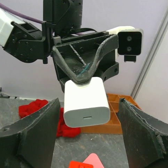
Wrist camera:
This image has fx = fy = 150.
**need width of the plug at pixel (86, 102)
[1] 1.9 cm
[2] 4.0 cm**
2

**How far into the scene is the plug at pixel (86, 102), counting from the camera?
[1] 6.4 cm
[2] 13.5 cm**
2

